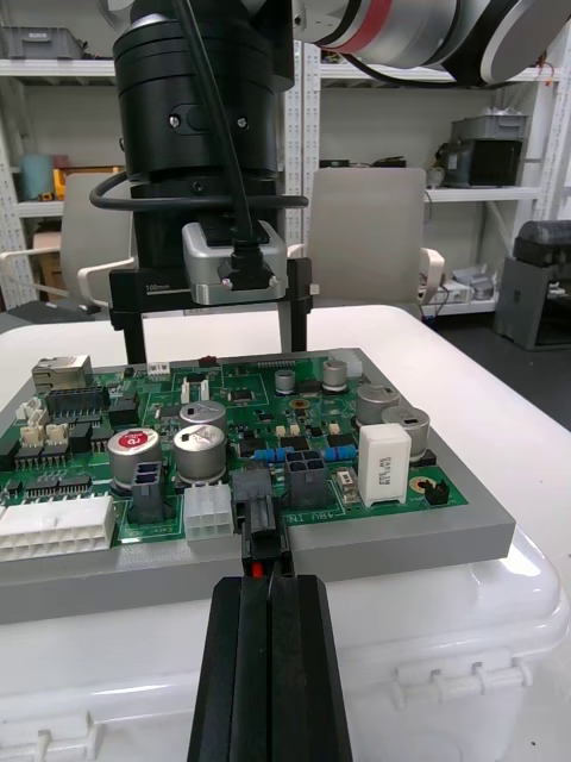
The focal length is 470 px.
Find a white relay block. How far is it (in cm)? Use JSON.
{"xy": [383, 456], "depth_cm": 14.5}
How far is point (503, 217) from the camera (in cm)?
268.6
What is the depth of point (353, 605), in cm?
15.0
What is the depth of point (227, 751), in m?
0.072
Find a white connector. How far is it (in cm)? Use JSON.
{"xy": [80, 525], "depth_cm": 13.5}
